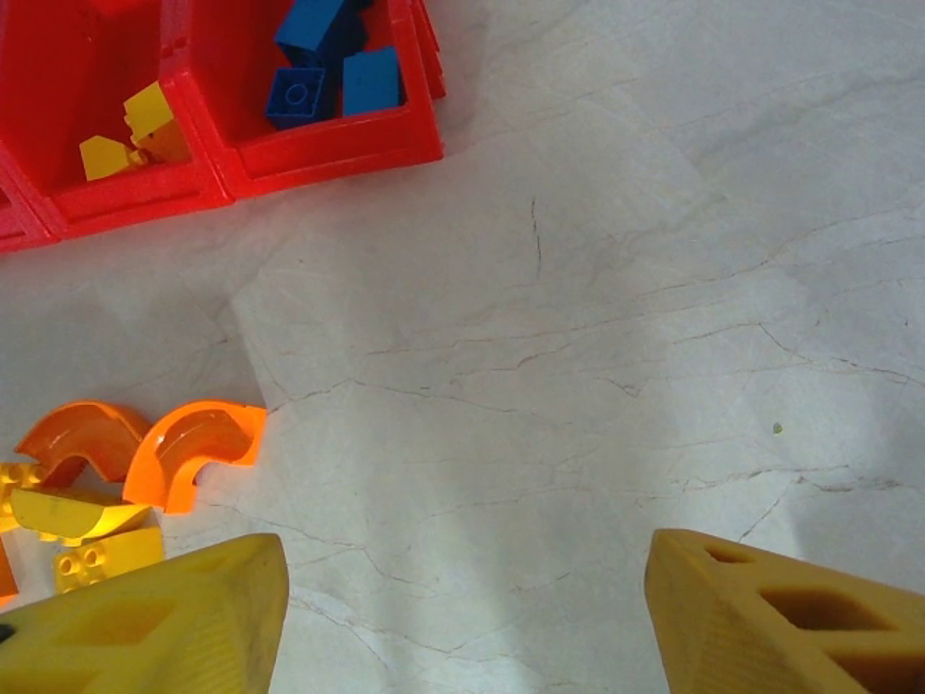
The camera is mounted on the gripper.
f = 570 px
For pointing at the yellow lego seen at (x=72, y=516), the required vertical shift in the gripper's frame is down.
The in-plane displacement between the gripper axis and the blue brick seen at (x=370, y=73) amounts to 48 mm to the left and 71 mm up.
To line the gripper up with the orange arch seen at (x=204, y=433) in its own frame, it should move 138 mm to the left and 103 mm down.
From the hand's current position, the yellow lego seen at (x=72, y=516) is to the left.
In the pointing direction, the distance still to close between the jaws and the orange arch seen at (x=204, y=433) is 186 mm.
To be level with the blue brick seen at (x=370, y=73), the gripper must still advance 268 mm.
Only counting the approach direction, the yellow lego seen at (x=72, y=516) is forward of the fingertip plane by 153 mm.
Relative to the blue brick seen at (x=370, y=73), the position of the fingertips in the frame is lower.
